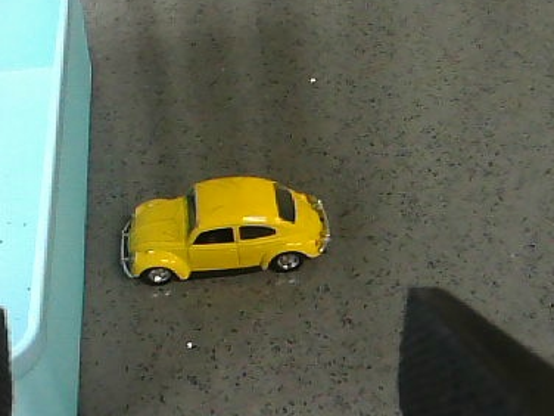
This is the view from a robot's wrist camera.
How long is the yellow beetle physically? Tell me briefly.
111 mm end to end.

